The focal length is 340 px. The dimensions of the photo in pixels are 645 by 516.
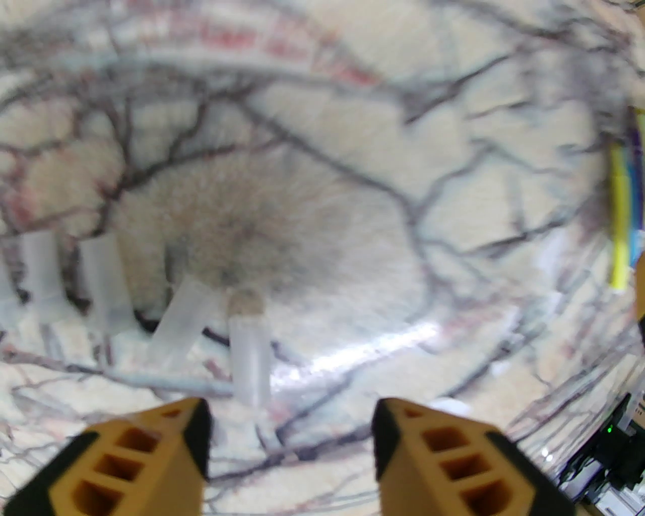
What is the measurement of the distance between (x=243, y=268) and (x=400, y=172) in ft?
0.234

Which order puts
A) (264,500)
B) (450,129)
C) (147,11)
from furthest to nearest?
(264,500) > (450,129) > (147,11)

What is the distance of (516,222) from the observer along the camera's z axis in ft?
0.464

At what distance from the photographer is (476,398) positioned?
0.161m

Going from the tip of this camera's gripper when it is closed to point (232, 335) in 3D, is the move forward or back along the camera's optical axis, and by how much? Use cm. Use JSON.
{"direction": "forward", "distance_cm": 3.6}

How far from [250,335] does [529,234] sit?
0.491 feet

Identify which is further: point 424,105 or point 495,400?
point 495,400

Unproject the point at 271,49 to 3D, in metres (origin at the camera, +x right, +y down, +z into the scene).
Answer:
(-0.008, -0.074, 0.110)

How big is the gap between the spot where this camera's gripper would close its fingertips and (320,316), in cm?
4.7

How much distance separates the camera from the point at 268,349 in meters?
0.132

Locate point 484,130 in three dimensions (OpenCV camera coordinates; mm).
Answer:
(89, -54, 129)

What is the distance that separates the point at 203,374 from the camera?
12.9cm

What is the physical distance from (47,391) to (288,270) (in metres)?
0.136

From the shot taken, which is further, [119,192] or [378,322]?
[378,322]

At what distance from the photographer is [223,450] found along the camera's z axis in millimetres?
139

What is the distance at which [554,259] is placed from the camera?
15.2cm

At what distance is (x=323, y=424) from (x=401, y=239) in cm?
9.3

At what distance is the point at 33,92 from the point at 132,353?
4.74 inches

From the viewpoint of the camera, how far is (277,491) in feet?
0.493

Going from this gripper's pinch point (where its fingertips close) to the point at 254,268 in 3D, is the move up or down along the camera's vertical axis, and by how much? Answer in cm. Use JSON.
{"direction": "up", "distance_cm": 3.8}

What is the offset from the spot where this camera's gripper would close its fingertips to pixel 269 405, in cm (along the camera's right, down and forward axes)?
(-0.5, 2.4, 4.5)

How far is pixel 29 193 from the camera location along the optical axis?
0.103 metres

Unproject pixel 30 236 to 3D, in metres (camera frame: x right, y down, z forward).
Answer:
(-0.102, -0.004, 0.100)

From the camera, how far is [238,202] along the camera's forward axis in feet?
0.390

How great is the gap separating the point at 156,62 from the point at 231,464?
184 mm

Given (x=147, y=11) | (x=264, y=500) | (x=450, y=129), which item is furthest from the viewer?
(x=264, y=500)

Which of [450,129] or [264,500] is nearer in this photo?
[450,129]
